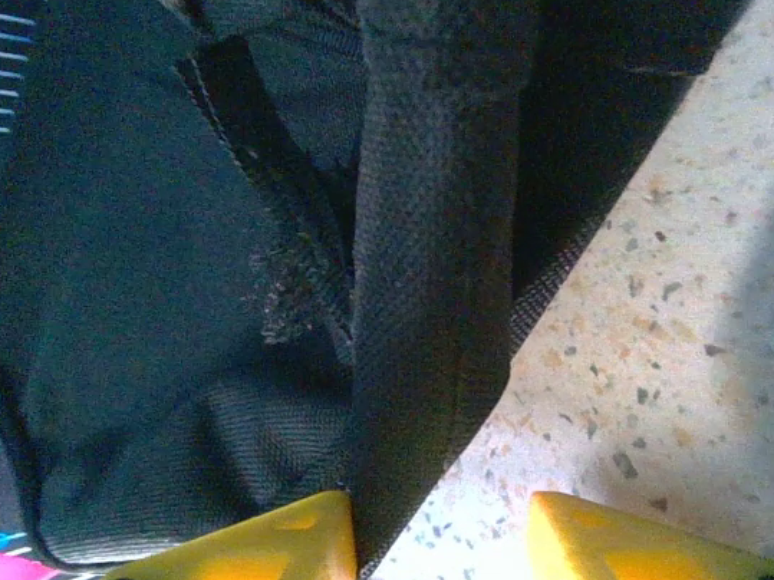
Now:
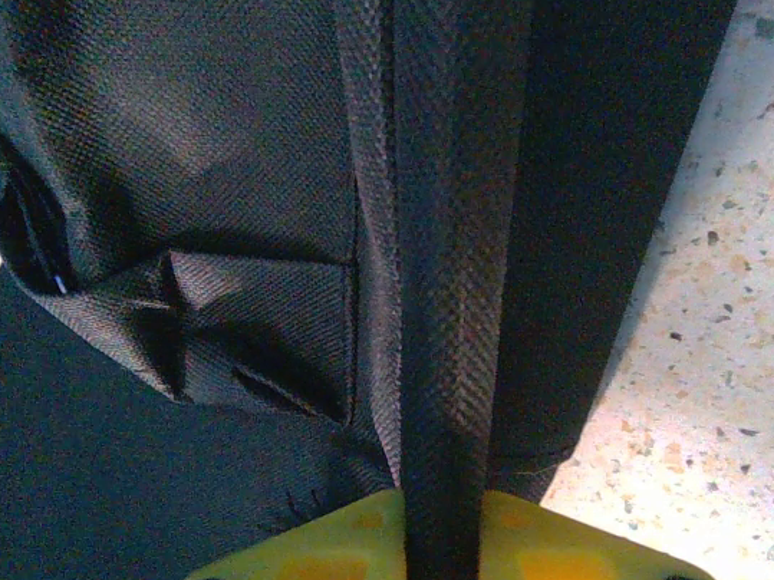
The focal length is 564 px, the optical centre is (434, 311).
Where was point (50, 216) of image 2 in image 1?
out of view
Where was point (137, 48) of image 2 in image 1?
out of view
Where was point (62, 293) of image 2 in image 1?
out of view
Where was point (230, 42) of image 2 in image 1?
out of view
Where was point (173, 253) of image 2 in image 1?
out of view
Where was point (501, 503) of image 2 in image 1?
on the gripper
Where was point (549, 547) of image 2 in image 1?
on the gripper
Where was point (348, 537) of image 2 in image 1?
on the gripper
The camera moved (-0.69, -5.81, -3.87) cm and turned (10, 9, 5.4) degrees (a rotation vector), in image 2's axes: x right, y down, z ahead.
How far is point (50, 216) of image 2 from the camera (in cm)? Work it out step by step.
Same point in image 1: out of view, so can't triangulate
Depth ≈ 13.2 cm
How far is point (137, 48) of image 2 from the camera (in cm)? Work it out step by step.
Same point in image 1: out of view, so can't triangulate
Depth ≈ 10.7 cm
